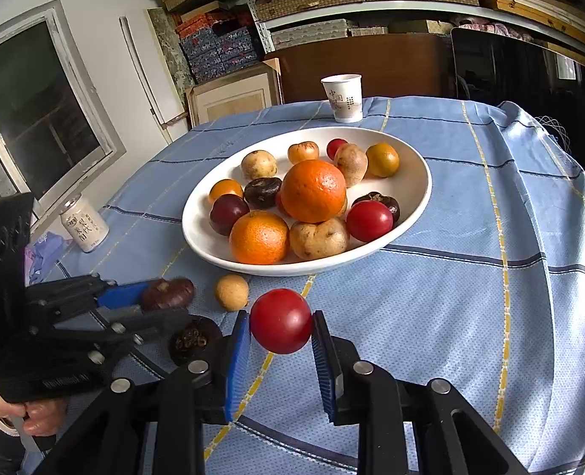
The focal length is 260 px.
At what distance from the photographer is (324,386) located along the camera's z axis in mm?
81

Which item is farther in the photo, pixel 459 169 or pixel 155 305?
pixel 459 169

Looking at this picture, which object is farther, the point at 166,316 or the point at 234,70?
the point at 234,70

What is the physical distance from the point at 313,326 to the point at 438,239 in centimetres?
15.0

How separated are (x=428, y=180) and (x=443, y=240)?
5.4 centimetres

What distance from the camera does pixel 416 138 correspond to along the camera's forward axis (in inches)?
13.54

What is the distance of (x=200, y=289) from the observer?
0.744 ft

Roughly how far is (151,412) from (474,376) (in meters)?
0.171

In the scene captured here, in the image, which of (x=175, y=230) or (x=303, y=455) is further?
(x=175, y=230)

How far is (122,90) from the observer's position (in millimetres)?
1084

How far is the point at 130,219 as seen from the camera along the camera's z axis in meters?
0.385

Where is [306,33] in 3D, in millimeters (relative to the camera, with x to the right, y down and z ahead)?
(81, -1042, 1032)

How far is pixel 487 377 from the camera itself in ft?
0.365

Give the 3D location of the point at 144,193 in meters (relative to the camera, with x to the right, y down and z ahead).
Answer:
(-0.284, -0.089, 0.442)

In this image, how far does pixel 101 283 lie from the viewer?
0.538ft

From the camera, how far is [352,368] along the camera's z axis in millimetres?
78

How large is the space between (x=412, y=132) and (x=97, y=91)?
1510mm

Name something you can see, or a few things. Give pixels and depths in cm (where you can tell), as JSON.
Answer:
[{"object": "paper cup", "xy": [342, 98], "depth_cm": 40.8}, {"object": "small tan fruit", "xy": [231, 292], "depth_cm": 18.9}, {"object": "white bowl", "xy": [405, 210]}, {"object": "white can", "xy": [84, 225], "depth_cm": 32.5}, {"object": "small red tomato", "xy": [281, 320], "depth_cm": 11.4}]
